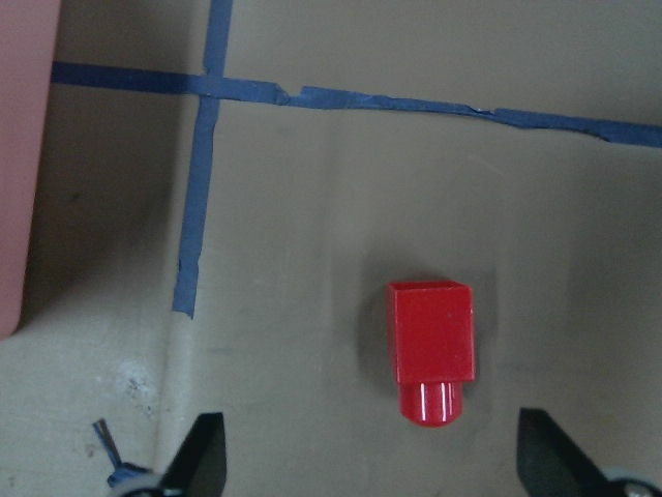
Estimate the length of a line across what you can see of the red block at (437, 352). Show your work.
Physical size: about 3.2 cm
Edges: (391, 354), (472, 352)
Size in pixels = sqrt((472 - 391)^2 + (354 - 352)^2) = 81 px
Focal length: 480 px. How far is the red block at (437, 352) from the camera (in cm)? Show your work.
Depth = focal length * physical size / size in pixels = 480 * 3.2 / 81 = 19.0 cm
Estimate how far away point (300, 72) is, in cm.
22.1
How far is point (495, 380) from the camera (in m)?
0.219
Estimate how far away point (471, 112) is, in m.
0.220
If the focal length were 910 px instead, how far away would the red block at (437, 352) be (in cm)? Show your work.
Depth = focal length * physical size / size in pixels = 910 * 3.2 / 81 = 36.0 cm
